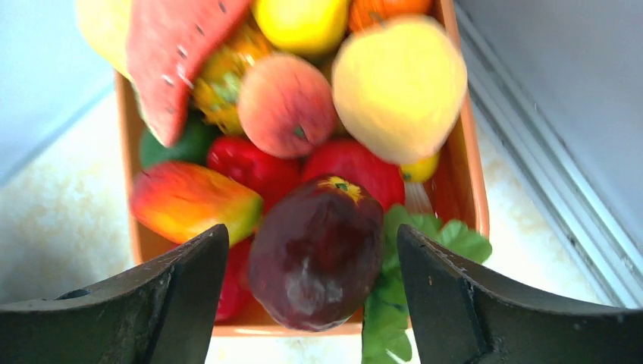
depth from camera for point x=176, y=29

Approx. 0.213 m

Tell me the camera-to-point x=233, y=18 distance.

Approx. 0.208 m

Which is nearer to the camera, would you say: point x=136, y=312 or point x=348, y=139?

Point x=136, y=312

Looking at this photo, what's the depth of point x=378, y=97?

Approx. 0.170 m

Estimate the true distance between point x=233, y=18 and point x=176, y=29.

Approx. 0.040 m

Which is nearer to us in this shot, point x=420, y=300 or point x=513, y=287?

Point x=513, y=287

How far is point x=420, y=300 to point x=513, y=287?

Approx. 0.040 m

